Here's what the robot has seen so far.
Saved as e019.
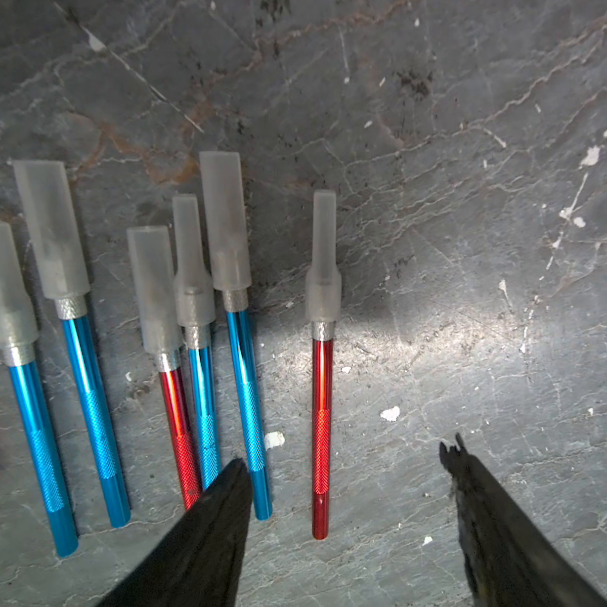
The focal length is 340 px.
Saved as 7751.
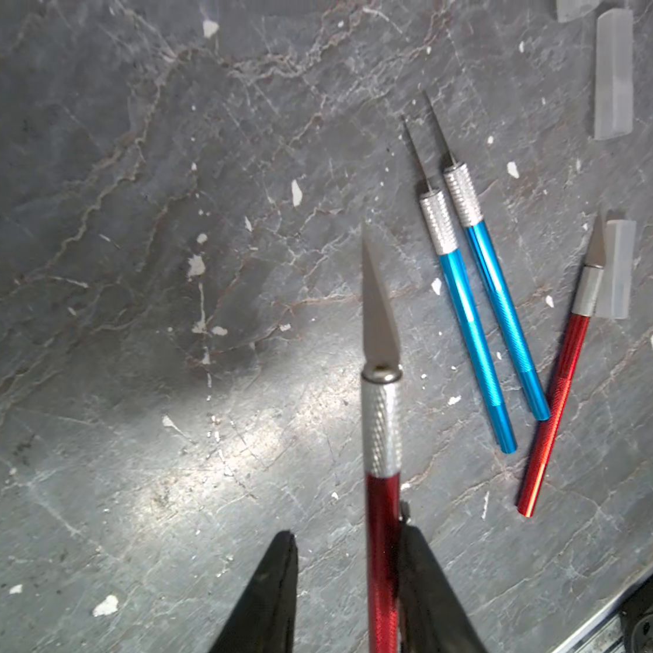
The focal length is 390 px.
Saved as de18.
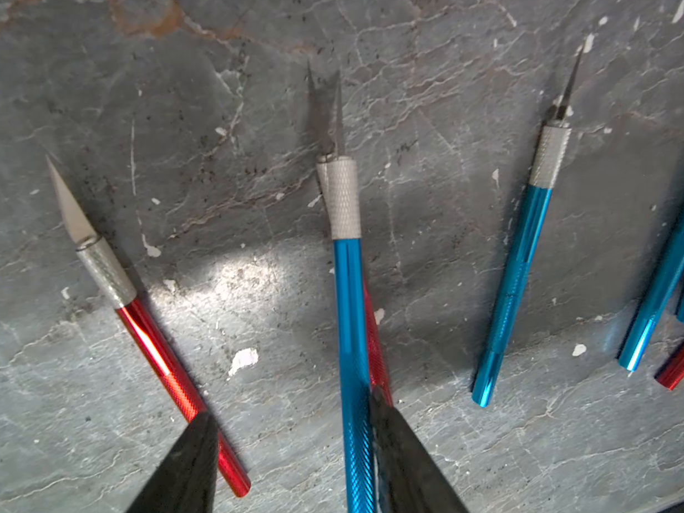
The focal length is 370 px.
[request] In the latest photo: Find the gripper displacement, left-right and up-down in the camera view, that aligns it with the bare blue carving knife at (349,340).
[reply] 0.014 metres right, 0.015 metres up
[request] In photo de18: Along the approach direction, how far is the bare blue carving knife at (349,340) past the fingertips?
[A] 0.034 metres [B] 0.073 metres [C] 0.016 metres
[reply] [C]
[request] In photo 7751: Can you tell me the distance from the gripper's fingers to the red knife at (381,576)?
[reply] 0.015 metres
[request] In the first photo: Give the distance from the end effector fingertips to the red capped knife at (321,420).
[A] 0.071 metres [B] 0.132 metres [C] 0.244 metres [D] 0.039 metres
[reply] [D]
